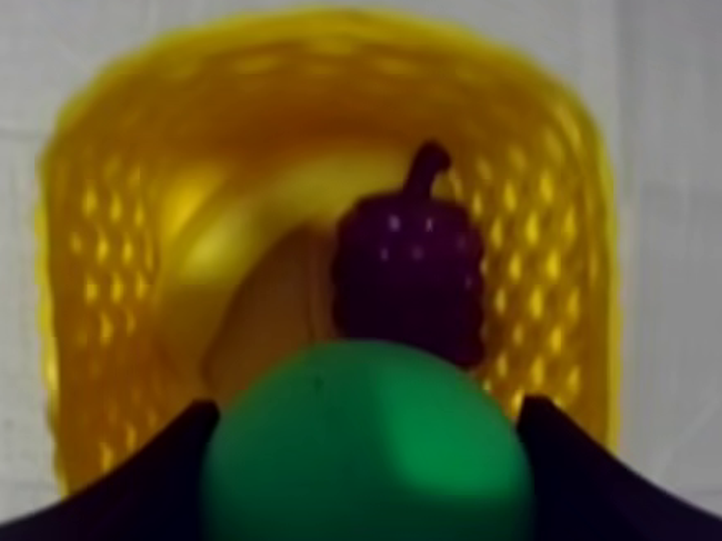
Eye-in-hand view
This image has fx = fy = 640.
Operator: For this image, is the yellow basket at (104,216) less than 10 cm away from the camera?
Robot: No
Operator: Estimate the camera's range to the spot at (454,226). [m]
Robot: Maybe 0.240 m.
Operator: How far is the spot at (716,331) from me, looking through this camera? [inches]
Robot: Close to 12.4 in.
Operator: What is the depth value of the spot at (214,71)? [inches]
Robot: The depth is 7.5 in.
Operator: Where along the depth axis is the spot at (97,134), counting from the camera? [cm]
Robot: Estimated at 17.5 cm.
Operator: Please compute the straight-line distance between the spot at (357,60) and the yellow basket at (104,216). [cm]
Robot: They're about 9.7 cm apart.
